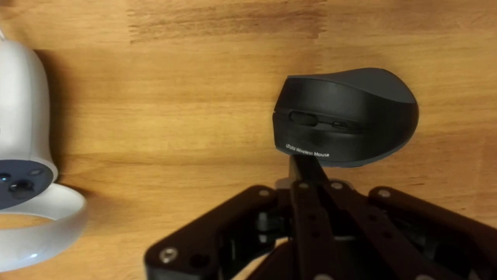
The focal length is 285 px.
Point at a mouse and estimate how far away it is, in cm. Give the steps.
Position in the image: (345, 117)
Opposite edges: (273, 126), (418, 111)
Apparent size = sqrt((418 - 273)**2 + (126 - 111)**2) = 146 px
Physical size ~ 9.7 cm
Distance from the camera = focal length * physical size / apparent size = 285 * 9.7 / 146 = 18.9 cm
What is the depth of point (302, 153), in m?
0.20
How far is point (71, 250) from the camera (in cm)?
24.6
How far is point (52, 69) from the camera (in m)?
0.20
